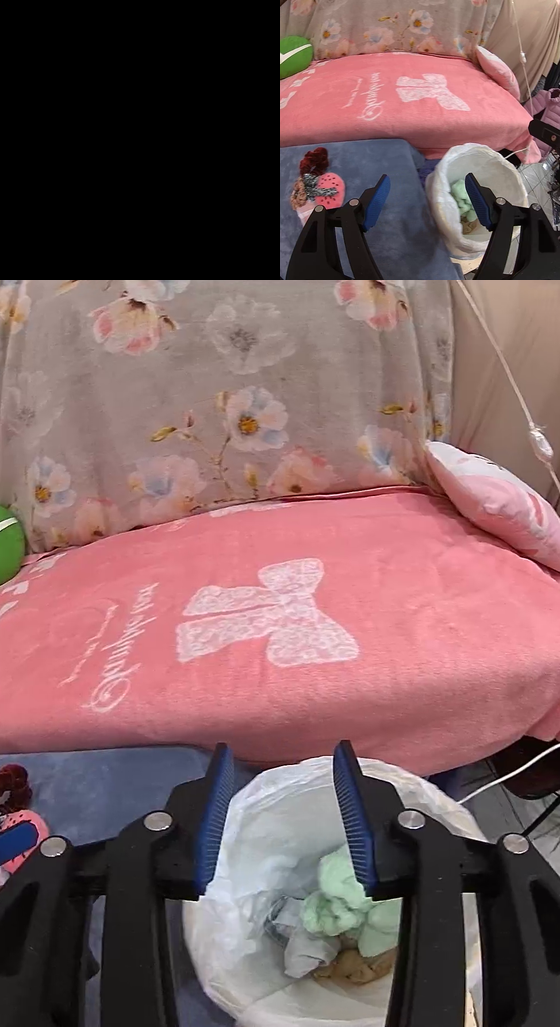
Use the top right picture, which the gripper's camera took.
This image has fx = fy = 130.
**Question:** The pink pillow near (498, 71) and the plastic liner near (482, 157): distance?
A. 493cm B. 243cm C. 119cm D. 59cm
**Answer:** D

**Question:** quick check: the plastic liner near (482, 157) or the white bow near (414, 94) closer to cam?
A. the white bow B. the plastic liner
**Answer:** B

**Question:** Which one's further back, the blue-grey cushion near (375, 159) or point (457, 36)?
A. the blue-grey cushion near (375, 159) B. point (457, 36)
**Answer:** B

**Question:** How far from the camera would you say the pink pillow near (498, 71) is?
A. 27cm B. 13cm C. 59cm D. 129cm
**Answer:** C

